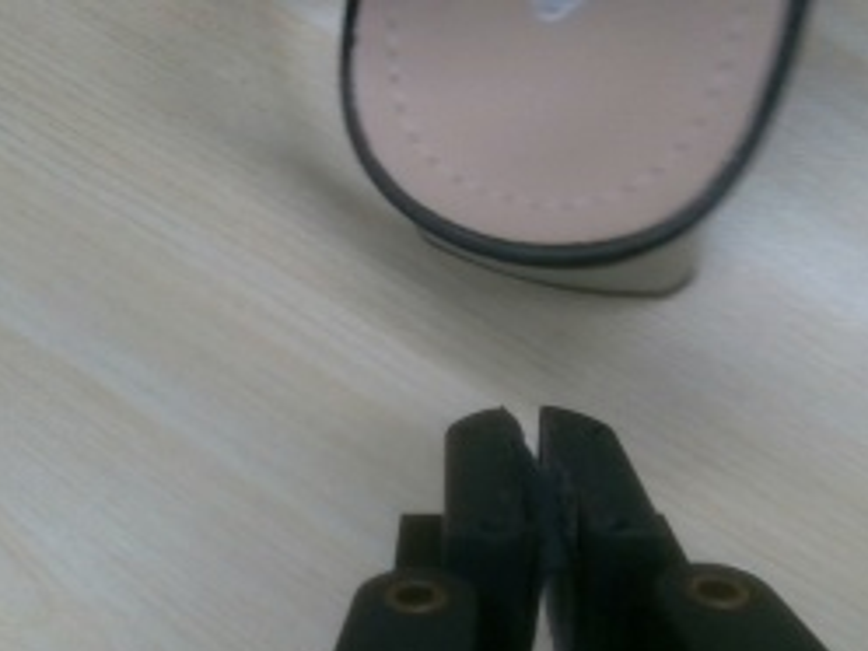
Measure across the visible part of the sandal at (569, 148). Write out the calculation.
True span ≈ 7.1 cm
Endpoints: (355, 148), (757, 148)
Span in the image = 757 - 355 = 402 px
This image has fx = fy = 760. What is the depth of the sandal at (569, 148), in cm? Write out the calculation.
Distance from the camera = focal length * true span / span in the image = 760 * 7.1 / 402 = 13.4 cm
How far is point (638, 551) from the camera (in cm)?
7.4
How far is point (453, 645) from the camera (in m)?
0.062
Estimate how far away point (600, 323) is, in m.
0.137
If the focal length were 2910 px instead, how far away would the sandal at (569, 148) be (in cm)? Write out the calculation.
Distance from the camera = focal length * true span / span in the image = 2910 * 7.1 / 402 = 51.4 cm
